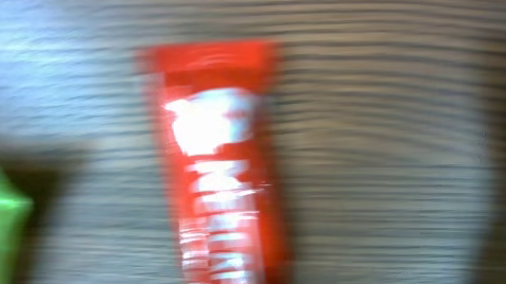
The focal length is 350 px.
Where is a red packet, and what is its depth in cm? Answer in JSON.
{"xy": [214, 74], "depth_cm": 9.7}
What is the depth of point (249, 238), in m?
0.108
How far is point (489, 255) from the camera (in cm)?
11.1
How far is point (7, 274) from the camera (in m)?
0.114
